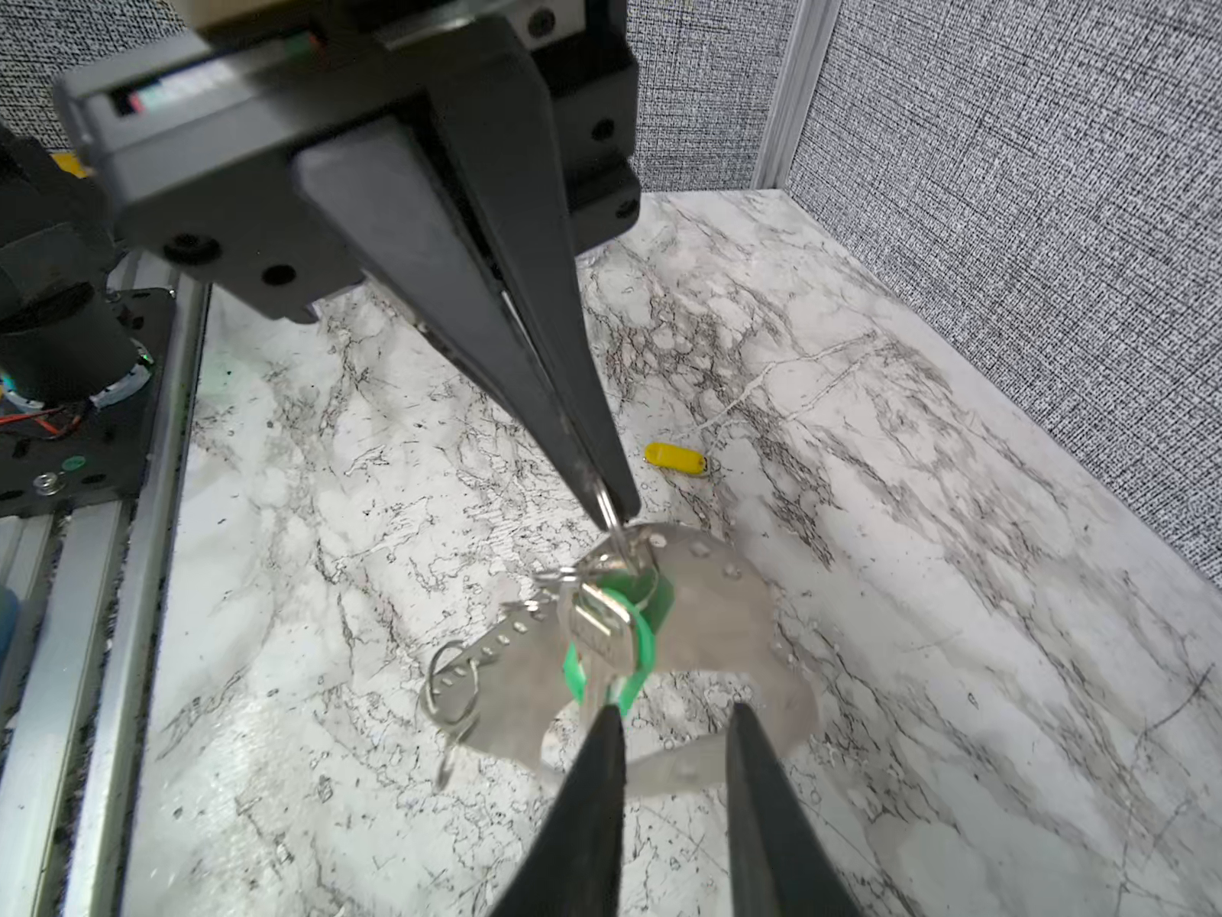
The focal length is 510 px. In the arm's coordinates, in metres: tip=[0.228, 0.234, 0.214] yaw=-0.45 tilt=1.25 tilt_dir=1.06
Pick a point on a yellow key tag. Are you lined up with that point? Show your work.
Yellow key tag: pixel (676, 460)
Spot straight below the gripper: (587, 883)
Offset right in the image ≈ 0.040 m
Offset up in the image ≈ 0.242 m
Image right, in the arm's axes = (cos(yaw), sin(yaw)) = (cos(-0.45), sin(-0.45)) = (0.900, -0.435)
Image up, in the arm's axes = (-sin(yaw), cos(yaw)) = (0.435, 0.900)
Move = offset right × image right + offset up × image up = 0.040 × (0.900, -0.435) + 0.242 × (0.435, 0.900) = (0.141, 0.200) m
Target = tip + move = (0.228, 0.234) + (0.141, 0.200) = (0.369, 0.434) m
Length of the move = √(0.141² + 0.200²) = 0.245 m
Lined up (within 0.02 m)? 0.245 ≥ 0.02, so no
